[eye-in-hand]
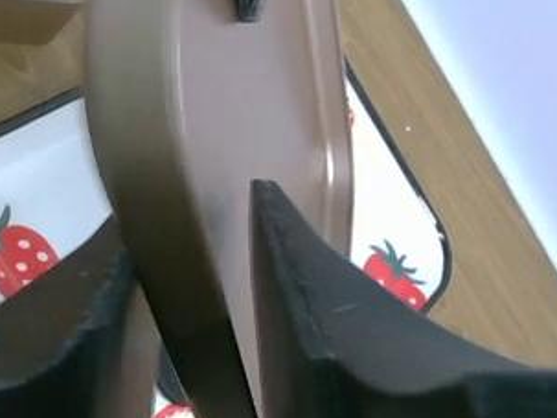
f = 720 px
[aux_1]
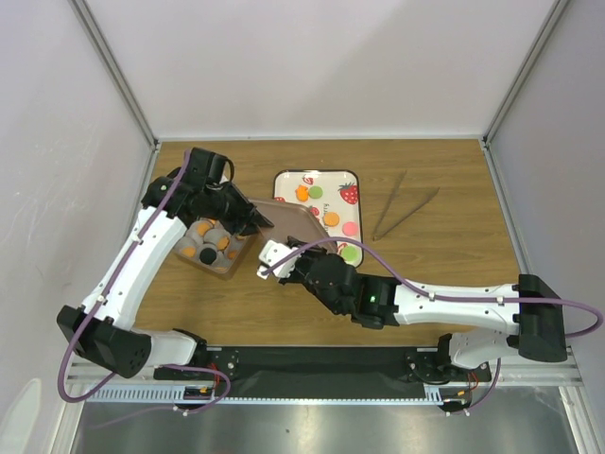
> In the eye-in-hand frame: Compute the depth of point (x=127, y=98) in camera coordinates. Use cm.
roughly 9.2 centimetres
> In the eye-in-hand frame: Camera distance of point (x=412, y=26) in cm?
roughly 69.0 centimetres
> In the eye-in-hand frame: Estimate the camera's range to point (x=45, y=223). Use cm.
roughly 39.9 centimetres
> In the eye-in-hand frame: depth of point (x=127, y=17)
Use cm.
roughly 9.1 centimetres
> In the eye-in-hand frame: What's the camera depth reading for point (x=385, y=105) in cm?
roughly 63.1 centimetres
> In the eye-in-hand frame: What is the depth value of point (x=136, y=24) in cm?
roughly 9.1 centimetres
